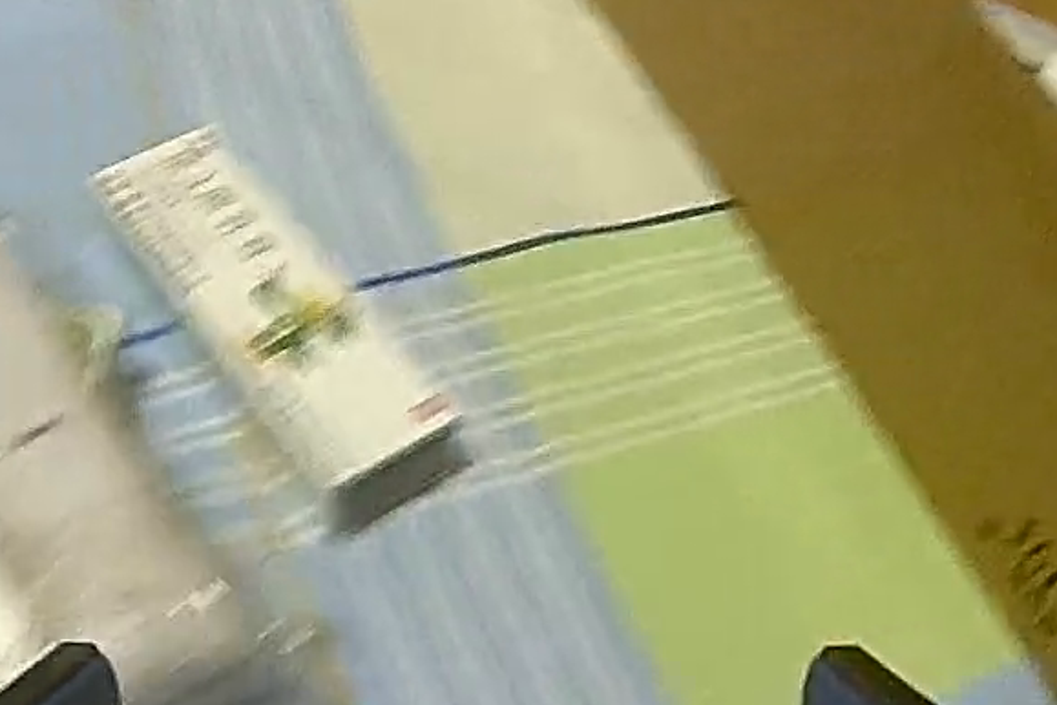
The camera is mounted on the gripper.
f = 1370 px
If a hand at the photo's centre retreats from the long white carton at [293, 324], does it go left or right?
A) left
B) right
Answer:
B) right
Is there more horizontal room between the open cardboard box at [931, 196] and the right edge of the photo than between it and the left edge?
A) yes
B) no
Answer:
B) no
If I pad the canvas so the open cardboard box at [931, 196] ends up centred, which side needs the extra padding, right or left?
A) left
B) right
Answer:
B) right
